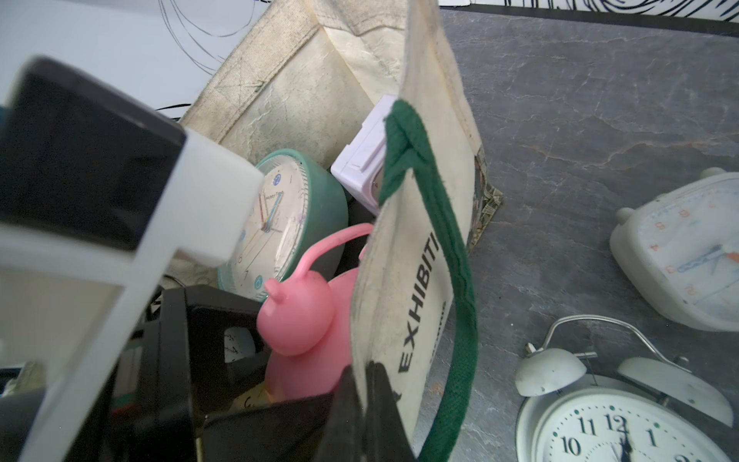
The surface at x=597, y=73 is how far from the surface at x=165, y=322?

444 mm

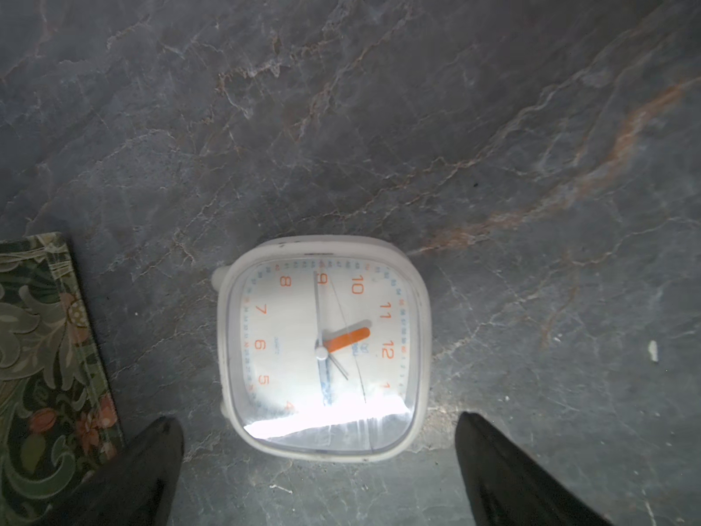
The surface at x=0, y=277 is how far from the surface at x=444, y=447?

267 mm

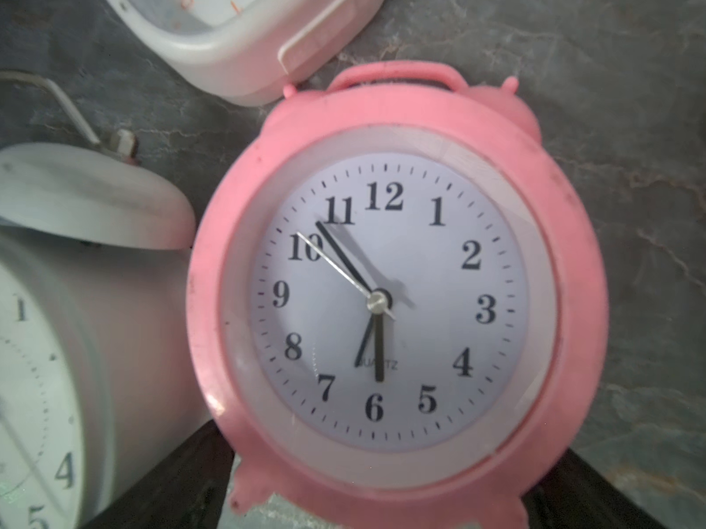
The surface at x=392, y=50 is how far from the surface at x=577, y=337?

107 mm

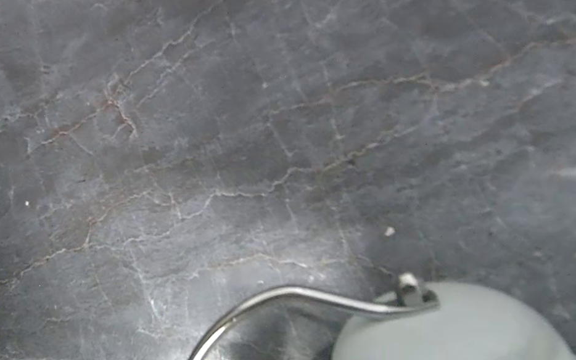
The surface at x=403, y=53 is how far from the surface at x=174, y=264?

99 mm

